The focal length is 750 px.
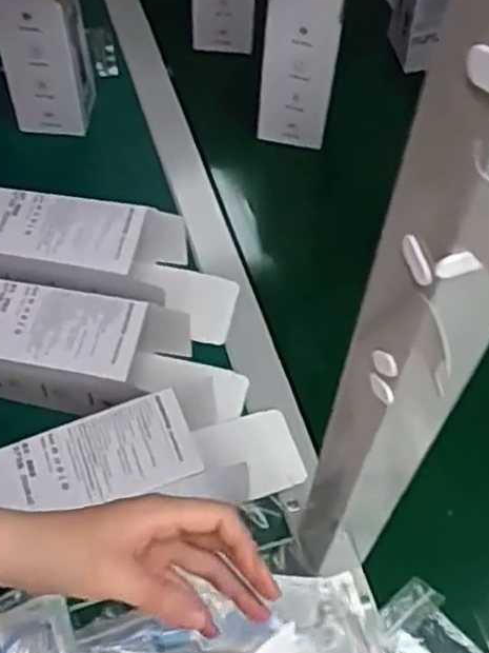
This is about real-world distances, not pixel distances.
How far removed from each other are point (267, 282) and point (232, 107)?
0.882 feet

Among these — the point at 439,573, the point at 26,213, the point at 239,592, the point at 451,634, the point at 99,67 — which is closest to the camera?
the point at 239,592

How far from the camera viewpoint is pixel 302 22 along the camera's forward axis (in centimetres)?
68.0

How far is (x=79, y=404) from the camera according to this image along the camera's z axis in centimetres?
61.1

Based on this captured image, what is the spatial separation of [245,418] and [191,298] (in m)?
0.151

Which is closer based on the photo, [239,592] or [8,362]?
[239,592]

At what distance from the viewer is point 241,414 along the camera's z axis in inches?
24.84

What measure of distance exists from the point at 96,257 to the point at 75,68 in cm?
22.4

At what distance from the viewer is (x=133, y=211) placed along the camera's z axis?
25.37 inches

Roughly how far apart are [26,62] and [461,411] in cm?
61.0

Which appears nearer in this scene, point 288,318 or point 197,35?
point 197,35

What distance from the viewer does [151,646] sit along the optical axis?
507 mm

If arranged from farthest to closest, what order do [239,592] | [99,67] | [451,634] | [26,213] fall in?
1. [99,67]
2. [26,213]
3. [451,634]
4. [239,592]

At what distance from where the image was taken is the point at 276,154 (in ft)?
2.812

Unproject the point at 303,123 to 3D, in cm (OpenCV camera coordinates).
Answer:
(6.2, -21.4, 78.5)

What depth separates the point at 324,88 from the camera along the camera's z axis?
29.28 inches

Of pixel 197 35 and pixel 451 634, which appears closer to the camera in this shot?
pixel 451 634

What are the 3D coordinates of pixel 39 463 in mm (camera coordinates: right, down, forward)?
(-146, 98, 537)

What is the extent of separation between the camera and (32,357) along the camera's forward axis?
1.906 feet

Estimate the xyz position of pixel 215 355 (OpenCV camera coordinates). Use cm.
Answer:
(-2.7, 2.6, 67.9)

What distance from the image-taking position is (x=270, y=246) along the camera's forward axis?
0.956 meters

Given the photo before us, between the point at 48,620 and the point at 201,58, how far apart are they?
65.6 centimetres

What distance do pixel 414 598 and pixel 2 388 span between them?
1.187ft
